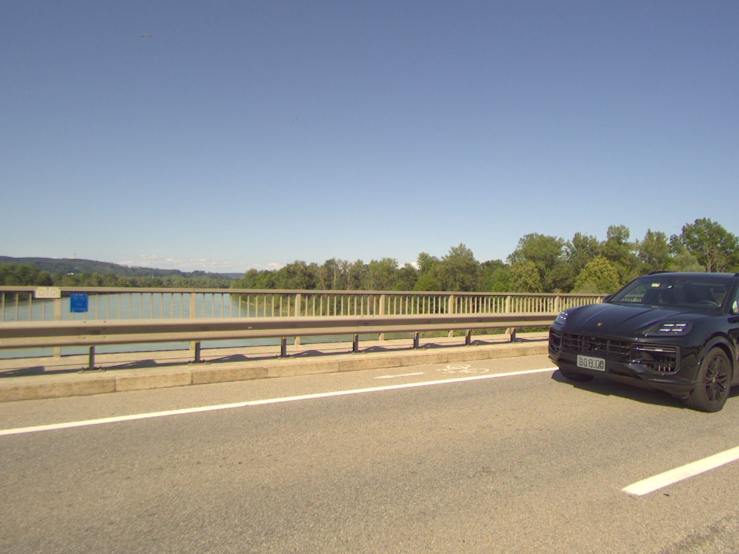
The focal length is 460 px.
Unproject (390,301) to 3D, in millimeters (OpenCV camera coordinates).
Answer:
(434, 497, 9698)

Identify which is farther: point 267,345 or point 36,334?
point 267,345

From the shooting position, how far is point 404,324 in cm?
810

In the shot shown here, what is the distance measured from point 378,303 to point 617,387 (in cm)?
455

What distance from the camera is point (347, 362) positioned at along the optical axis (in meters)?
7.26

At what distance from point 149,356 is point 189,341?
0.96 meters

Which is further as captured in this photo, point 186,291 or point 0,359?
point 186,291

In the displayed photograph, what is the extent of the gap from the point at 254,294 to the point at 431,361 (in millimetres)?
3376

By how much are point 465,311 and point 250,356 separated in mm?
5582

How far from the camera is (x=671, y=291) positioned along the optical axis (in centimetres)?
763

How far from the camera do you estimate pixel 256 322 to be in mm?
6723

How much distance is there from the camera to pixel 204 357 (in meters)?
6.72

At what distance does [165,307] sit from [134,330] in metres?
1.48

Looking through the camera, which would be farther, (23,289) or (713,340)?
(23,289)

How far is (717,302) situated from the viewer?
7.12 m

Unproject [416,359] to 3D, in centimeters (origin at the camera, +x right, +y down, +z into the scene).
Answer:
(80, 137, 792)

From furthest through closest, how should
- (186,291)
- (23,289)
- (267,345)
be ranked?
1. (267,345)
2. (186,291)
3. (23,289)

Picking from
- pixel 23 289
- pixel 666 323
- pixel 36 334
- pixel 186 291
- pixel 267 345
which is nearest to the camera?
pixel 36 334

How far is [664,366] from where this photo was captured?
5704 millimetres

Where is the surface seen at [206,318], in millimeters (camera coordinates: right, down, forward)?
(-2260, 549, 6282)

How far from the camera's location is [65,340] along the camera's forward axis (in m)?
5.42

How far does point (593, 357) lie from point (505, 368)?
1.73 meters

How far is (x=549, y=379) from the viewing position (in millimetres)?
6944
